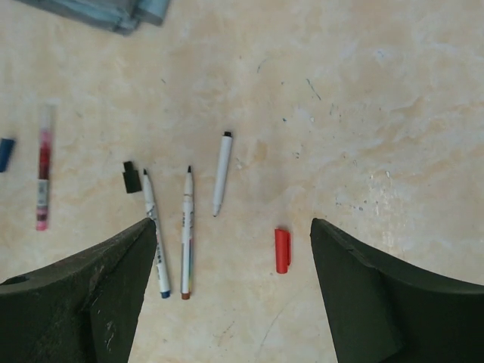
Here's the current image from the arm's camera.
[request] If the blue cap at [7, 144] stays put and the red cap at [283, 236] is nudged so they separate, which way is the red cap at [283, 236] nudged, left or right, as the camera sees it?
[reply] Right
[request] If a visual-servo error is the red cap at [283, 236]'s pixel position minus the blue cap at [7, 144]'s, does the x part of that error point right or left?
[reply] Right
